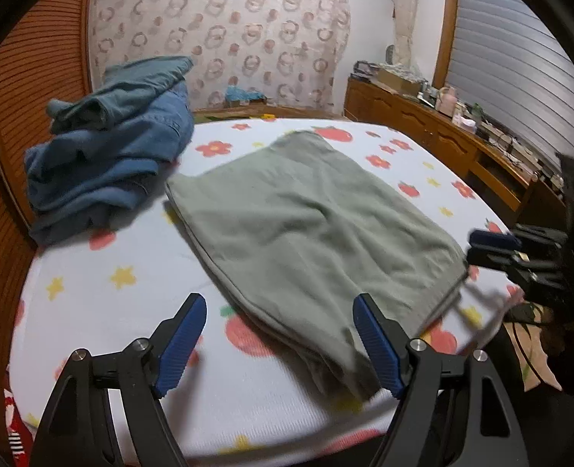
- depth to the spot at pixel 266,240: 8 in
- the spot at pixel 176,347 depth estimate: 3 in
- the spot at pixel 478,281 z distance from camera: 8 in
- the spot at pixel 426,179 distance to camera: 13 in
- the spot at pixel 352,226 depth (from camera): 8 in
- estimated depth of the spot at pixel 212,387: 4 in
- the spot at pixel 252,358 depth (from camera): 5 in
